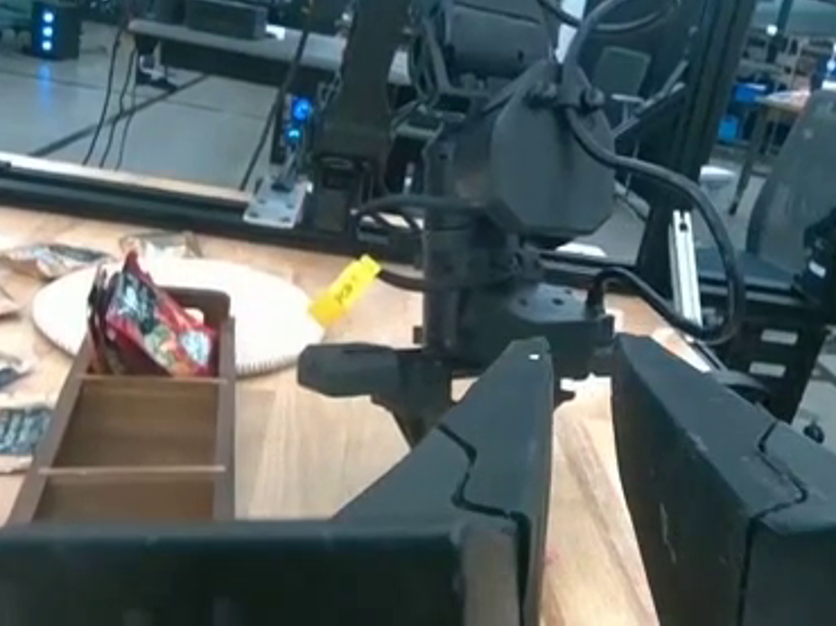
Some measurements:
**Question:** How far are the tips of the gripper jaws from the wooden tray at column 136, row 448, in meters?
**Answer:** Close to 0.322 m.

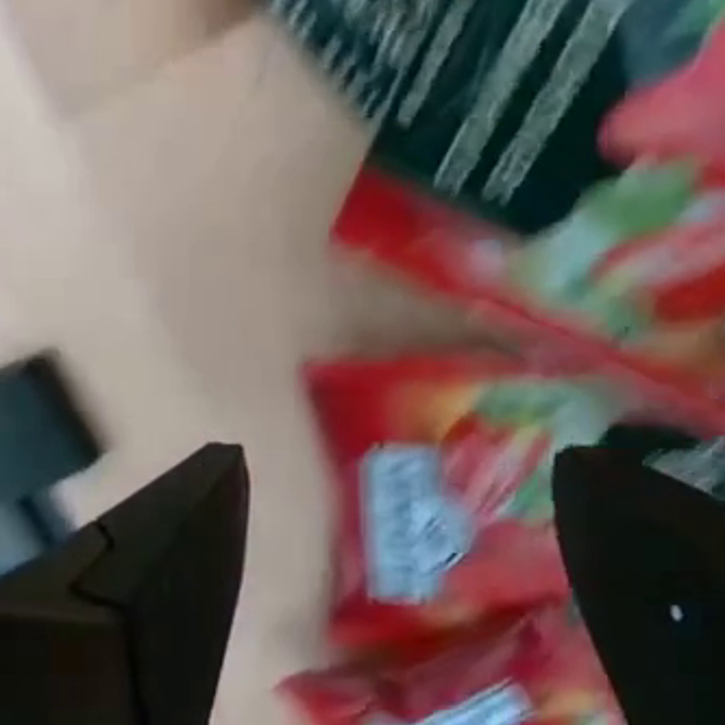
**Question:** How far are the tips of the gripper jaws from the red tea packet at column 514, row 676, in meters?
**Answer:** Close to 0.058 m.

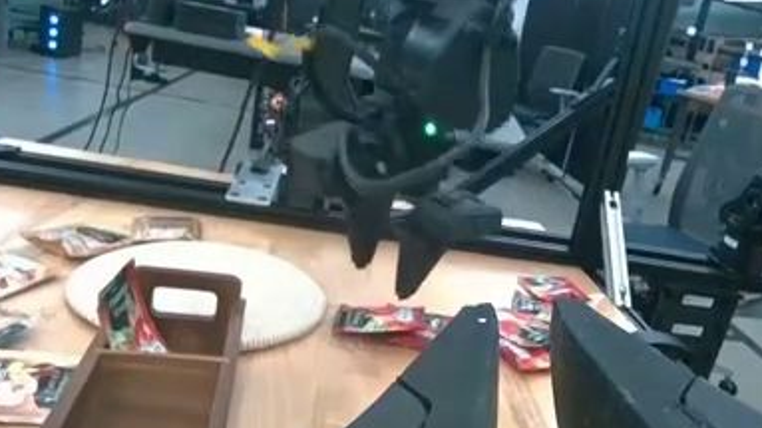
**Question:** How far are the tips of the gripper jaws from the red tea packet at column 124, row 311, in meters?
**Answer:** Close to 0.360 m.

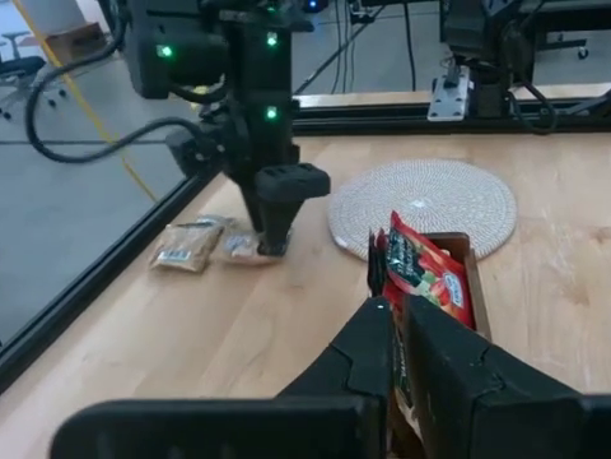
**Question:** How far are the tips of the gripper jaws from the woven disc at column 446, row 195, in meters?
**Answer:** Close to 0.356 m.

